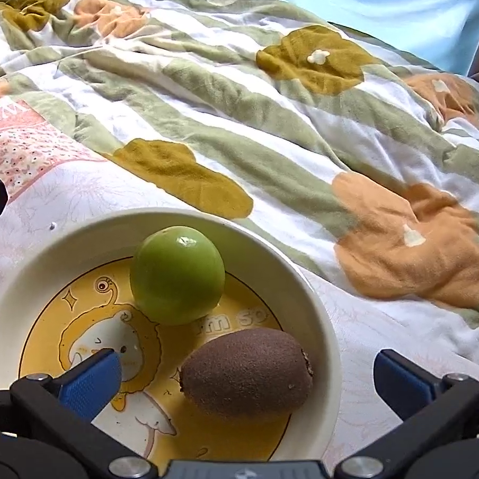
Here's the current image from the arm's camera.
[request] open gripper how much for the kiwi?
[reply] It measures about 1.7in.
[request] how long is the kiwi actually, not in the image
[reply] around 2.6in
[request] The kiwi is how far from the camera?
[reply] The kiwi sits about 7.2in away.
